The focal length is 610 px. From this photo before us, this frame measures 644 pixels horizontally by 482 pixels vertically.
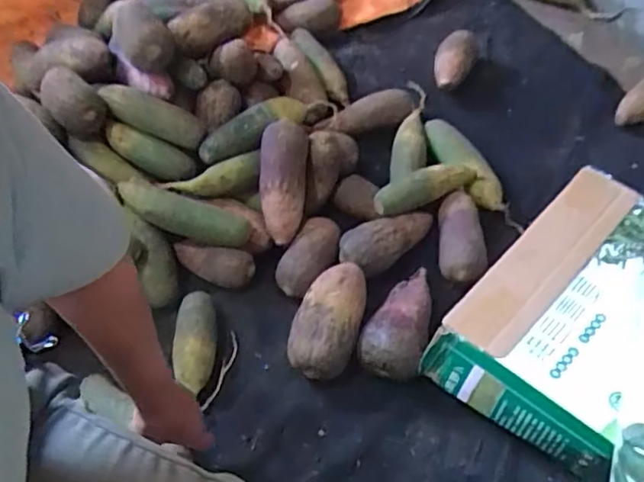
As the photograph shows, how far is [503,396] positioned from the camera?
0.74 meters

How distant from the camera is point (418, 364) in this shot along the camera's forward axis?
79.7 centimetres

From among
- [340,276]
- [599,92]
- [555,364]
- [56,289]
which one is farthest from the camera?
[599,92]

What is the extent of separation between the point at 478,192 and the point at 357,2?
1.505 feet

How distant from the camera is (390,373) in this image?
796mm

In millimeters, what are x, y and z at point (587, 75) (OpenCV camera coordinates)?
(488, -304, 1115)

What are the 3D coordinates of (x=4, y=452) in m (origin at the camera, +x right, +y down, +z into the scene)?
(-0.154, 0.103, 0.294)

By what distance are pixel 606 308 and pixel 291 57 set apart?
0.62 metres

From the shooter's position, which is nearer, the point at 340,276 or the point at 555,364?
the point at 555,364

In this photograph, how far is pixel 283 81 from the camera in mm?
1001

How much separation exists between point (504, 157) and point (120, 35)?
0.66 m

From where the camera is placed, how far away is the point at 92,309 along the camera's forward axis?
1.615 feet

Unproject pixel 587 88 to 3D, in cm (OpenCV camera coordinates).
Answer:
(47.9, -27.5, 109.4)

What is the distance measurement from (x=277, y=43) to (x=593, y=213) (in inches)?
22.79

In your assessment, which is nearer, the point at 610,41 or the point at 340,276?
the point at 340,276

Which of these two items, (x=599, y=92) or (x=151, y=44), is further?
(x=599, y=92)

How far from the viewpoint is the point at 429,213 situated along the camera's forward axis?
0.90 meters

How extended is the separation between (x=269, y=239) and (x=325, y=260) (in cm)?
8.7

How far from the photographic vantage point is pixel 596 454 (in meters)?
0.69

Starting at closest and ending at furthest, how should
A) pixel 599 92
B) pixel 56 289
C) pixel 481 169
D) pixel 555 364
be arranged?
pixel 56 289, pixel 555 364, pixel 481 169, pixel 599 92

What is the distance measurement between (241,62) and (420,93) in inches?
13.41

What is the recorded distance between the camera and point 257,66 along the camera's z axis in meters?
0.94

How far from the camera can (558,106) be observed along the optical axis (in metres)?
1.07
